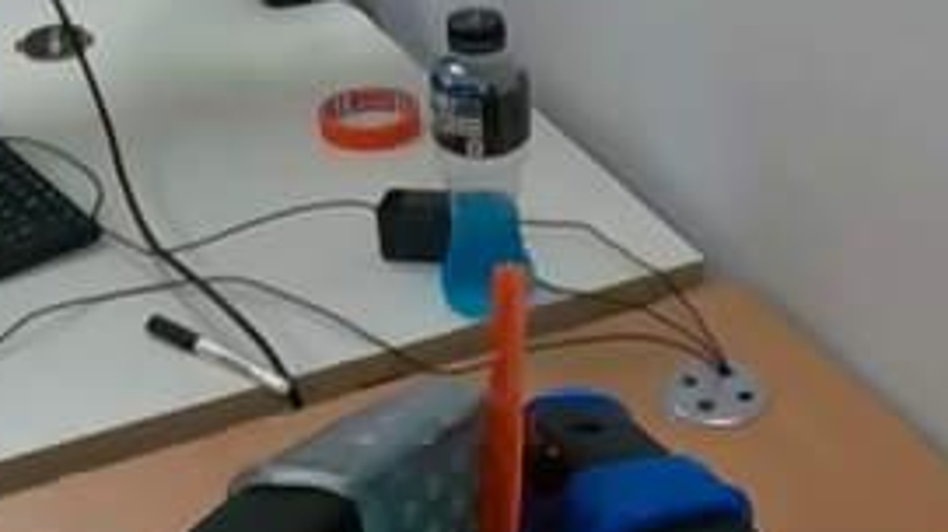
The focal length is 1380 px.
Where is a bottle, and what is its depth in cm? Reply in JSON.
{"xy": [484, 92], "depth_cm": 91.2}
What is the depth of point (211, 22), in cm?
143.2
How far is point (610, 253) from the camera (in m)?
1.089
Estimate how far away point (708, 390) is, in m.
0.972
